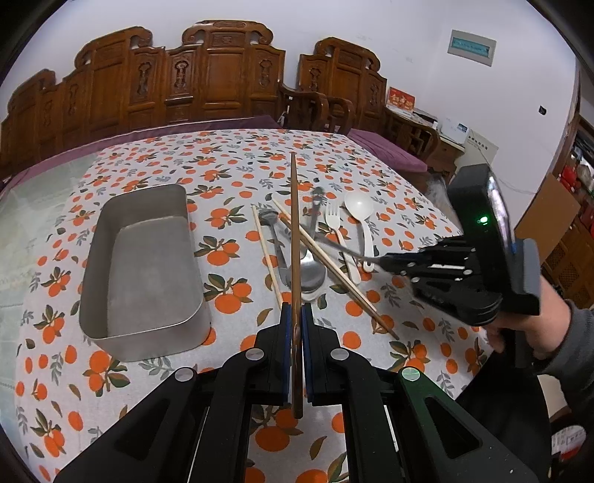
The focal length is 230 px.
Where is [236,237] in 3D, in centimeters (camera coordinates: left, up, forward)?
(7.9, 2.1, 29.5)

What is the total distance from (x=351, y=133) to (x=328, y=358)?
1358 millimetres

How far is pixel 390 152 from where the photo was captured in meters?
1.05

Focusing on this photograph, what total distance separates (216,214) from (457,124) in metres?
1.94

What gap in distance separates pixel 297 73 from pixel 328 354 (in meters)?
1.55

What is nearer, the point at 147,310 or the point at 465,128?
the point at 147,310

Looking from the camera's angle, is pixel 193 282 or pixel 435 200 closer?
pixel 193 282

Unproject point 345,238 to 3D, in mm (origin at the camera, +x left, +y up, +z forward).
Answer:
(-72, 22, 335)

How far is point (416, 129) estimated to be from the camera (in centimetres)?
116.9

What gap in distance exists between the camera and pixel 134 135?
0.81 m

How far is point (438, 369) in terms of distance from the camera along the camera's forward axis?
20.4 centimetres

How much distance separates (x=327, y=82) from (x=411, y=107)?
2.525 feet

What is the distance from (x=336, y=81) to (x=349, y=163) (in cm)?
108.8

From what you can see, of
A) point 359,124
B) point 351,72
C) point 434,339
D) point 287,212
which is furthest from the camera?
point 359,124

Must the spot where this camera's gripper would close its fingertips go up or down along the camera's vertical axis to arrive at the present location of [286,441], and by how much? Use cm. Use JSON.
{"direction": "down", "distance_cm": 12.1}

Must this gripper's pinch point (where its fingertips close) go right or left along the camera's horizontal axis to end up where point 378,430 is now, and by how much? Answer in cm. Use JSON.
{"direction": "right", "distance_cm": 2.2}

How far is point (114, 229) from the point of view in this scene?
0.25m

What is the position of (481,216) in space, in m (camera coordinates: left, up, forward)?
(-0.119, 0.023, 0.110)

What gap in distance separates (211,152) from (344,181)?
12.38 inches

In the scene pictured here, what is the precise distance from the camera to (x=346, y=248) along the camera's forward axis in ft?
1.02

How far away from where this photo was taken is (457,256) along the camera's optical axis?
0.636 feet

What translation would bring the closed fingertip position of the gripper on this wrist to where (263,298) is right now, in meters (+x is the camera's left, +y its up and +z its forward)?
(0.035, -0.014, 0.109)

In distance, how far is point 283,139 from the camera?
0.61 m

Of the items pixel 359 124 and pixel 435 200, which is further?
pixel 435 200

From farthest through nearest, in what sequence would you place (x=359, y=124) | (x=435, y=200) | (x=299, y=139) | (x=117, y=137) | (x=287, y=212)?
(x=435, y=200) → (x=359, y=124) → (x=117, y=137) → (x=299, y=139) → (x=287, y=212)

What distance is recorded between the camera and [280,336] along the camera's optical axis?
0.310 ft

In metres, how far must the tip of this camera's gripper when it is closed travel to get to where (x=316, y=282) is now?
0.12
